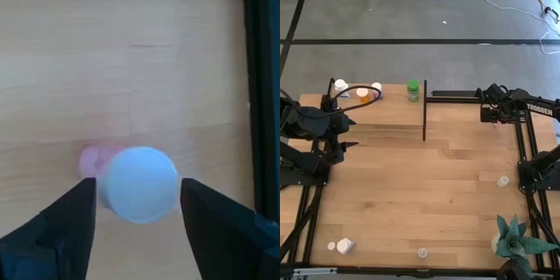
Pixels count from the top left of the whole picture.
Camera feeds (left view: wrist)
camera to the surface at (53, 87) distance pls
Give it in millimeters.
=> 145 mm
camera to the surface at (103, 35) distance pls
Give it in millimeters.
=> 149 mm
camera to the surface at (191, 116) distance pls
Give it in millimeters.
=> 163 mm
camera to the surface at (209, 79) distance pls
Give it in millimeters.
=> 164 mm
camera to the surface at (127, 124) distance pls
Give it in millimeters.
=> 155 mm
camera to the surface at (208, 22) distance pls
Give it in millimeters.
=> 162 mm
